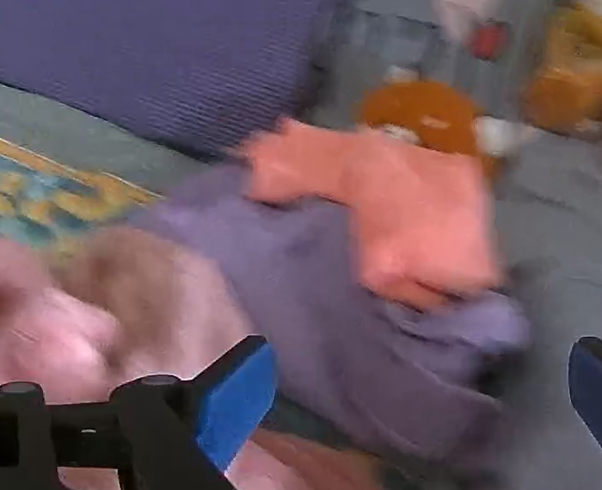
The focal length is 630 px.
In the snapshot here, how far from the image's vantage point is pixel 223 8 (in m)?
0.701

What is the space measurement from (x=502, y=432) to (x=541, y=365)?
5.6cm

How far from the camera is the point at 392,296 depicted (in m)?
0.467

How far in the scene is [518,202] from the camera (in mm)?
592

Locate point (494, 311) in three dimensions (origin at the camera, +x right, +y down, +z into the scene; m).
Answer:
(0.137, 0.048, 0.438)

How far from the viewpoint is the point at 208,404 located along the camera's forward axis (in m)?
0.100

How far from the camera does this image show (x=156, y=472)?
7.3 cm

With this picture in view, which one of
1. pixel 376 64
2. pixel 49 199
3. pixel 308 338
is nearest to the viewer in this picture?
pixel 308 338

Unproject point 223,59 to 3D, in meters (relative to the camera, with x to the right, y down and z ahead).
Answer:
(-0.095, -0.212, 0.720)

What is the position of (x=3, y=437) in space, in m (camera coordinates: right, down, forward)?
(-0.044, 0.028, 0.083)

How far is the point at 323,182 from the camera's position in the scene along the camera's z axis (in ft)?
1.887

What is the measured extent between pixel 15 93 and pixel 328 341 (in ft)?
1.800

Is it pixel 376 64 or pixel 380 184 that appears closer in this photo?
pixel 380 184

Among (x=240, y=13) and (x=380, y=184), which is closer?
(x=380, y=184)

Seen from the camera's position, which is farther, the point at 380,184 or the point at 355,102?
the point at 355,102

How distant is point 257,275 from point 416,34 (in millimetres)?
371

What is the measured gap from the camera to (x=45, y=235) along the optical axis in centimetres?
56.9

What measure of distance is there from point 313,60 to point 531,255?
36.3 centimetres

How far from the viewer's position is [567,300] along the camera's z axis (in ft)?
1.485

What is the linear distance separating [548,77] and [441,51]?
5.33 inches

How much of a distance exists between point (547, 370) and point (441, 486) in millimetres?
114

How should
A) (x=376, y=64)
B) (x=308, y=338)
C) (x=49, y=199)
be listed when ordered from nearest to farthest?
(x=308, y=338)
(x=49, y=199)
(x=376, y=64)

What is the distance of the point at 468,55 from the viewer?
2.361 feet
